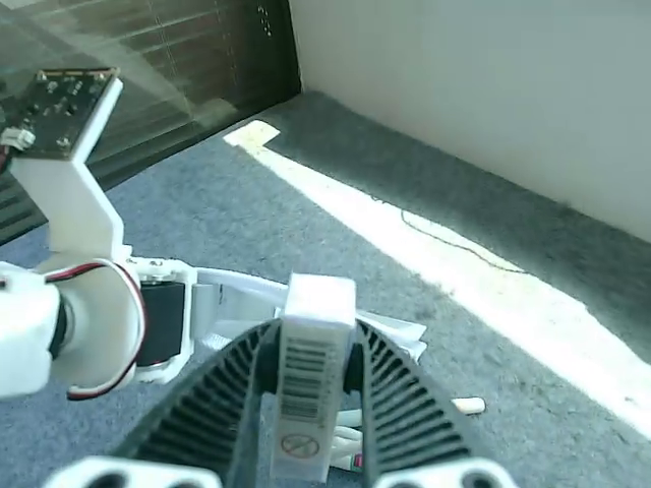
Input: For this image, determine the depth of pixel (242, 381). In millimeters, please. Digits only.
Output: 98
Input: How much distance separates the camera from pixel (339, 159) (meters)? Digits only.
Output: 0.619
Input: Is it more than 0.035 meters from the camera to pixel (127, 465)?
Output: yes
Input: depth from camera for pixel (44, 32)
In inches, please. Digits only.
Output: 21.3
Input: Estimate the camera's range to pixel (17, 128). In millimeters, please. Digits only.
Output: 158
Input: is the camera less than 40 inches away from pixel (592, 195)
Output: yes
